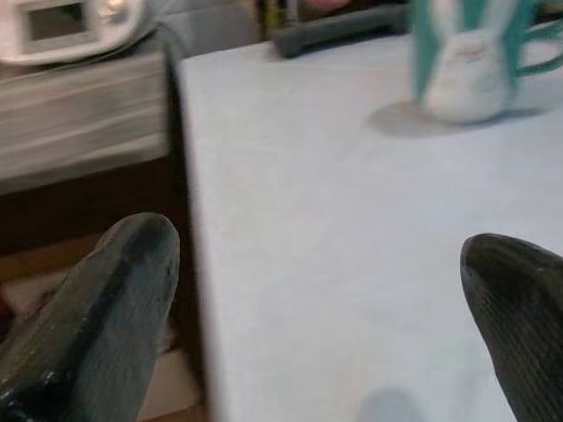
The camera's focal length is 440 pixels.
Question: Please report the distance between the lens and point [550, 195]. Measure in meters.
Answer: 0.24 m.

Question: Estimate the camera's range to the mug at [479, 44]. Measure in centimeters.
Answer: 28 cm.

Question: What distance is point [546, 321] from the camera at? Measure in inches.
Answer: 3 in.

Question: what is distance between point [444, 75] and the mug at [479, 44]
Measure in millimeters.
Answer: 29 mm.

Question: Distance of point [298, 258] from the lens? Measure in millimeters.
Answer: 223 mm.

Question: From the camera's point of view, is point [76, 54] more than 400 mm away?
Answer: Yes.

